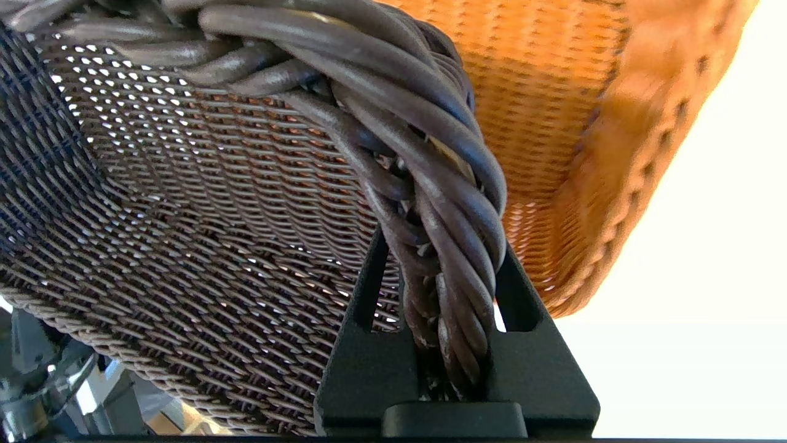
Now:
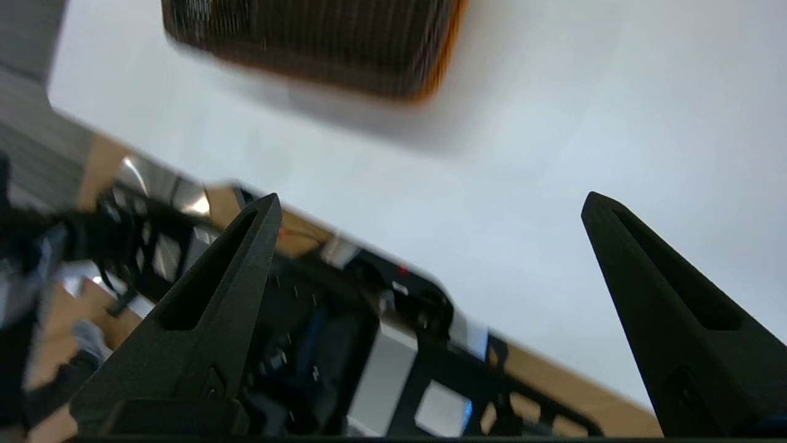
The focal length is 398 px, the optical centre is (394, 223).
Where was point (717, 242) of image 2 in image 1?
out of view
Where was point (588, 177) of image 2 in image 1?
out of view
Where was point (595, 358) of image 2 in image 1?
out of view
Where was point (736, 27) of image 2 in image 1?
out of view
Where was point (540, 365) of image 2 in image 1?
out of view
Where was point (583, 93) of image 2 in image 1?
out of view
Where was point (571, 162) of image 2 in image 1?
out of view
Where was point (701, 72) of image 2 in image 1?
out of view
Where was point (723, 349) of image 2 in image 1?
on the gripper
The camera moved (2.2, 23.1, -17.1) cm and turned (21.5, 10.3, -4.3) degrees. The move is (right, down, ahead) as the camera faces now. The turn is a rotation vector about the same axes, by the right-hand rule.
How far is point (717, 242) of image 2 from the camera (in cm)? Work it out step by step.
In image 1: out of view, so can't triangulate
Estimated depth ≈ 37.1 cm
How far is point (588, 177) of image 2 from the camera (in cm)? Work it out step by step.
In image 1: out of view, so can't triangulate
Estimated depth ≈ 41.0 cm
